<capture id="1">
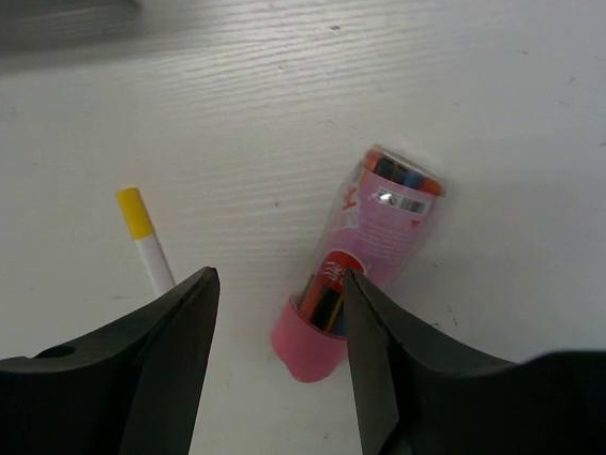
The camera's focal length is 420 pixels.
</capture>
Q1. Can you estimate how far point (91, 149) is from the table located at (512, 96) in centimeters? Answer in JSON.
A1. {"value_cm": 23.6}

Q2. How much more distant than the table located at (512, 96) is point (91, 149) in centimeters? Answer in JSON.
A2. {"value_cm": 3.4}

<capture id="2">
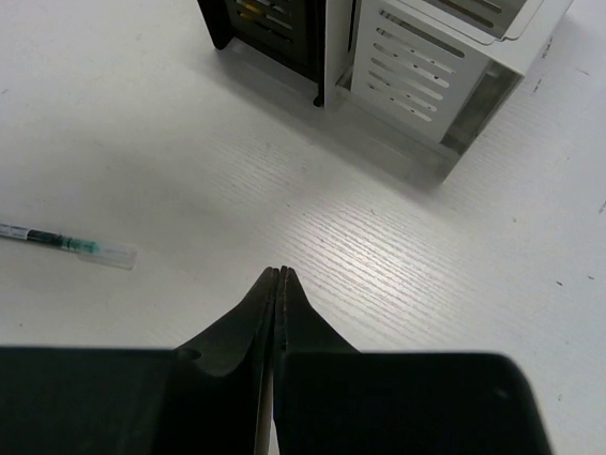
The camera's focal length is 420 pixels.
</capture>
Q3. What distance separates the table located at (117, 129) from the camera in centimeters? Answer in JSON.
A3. {"value_cm": 33.6}

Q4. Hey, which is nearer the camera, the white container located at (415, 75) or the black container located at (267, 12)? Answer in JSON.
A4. {"value": "white container"}

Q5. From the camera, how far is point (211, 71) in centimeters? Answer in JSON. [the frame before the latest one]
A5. {"value_cm": 22.9}

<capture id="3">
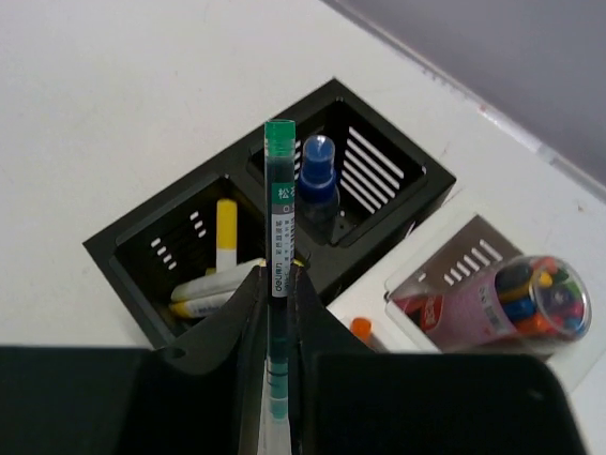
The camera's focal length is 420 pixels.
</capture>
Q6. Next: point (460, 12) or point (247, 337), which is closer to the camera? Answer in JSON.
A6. {"value": "point (247, 337)"}

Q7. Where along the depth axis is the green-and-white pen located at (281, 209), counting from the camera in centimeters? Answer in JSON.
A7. {"value_cm": 13.3}

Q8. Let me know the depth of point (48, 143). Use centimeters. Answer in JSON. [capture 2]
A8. {"value_cm": 33.6}

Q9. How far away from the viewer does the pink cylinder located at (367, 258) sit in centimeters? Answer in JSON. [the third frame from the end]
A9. {"value_cm": 20.1}

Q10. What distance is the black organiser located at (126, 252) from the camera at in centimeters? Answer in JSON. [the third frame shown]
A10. {"value_cm": 23.2}

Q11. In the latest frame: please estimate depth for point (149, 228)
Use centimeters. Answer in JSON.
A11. {"value_cm": 23.2}

